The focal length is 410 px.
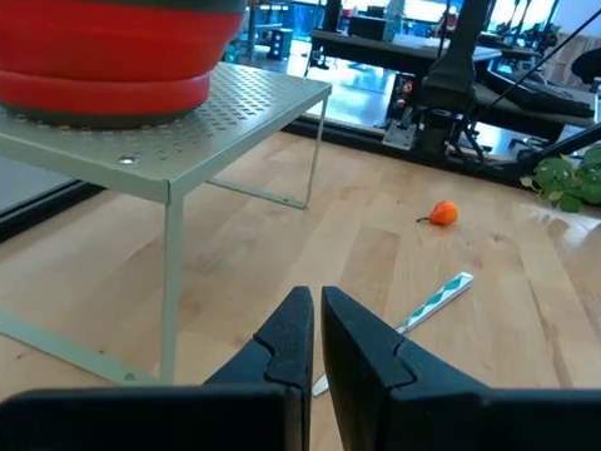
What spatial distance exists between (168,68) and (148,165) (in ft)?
0.182

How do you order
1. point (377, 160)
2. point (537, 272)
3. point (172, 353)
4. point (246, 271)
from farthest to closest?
1. point (377, 160)
2. point (537, 272)
3. point (246, 271)
4. point (172, 353)

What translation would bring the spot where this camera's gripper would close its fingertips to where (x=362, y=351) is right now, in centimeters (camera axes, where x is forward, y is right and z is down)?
(-4.0, 0.7, 0.1)

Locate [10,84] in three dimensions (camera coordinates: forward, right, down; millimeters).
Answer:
(191, -143, -70)

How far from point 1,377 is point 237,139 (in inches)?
8.37

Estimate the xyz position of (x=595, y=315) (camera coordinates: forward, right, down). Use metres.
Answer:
(0.409, 0.287, 0.088)

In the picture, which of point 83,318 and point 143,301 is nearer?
point 83,318

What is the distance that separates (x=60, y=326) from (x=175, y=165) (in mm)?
182

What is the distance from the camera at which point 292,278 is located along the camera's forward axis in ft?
1.257

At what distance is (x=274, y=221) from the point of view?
1.550 ft

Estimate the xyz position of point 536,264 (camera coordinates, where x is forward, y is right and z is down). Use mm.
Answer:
(478, 270, 45)

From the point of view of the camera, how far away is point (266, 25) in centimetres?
454.8

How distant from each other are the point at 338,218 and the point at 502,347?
0.746 ft

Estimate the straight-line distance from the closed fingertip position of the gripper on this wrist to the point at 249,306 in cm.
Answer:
23.9

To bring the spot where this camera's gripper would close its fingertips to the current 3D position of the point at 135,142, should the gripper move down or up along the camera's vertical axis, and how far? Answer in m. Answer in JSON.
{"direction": "up", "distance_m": 0.065}

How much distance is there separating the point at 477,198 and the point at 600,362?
320 millimetres

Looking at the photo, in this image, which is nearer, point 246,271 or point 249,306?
point 249,306

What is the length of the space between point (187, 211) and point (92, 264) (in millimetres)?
133

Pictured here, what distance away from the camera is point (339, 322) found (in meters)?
0.084

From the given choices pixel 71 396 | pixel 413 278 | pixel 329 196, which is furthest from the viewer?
pixel 329 196

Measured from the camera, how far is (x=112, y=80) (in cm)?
19.7

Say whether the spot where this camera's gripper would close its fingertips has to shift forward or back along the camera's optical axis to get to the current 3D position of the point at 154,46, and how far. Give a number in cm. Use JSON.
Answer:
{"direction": "forward", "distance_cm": 8.1}

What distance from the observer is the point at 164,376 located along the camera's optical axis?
9.69 inches

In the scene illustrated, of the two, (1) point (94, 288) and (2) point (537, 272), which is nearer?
(1) point (94, 288)

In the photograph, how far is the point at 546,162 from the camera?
0.651 m

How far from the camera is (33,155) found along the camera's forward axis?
19.3cm

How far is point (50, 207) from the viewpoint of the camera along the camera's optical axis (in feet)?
1.348
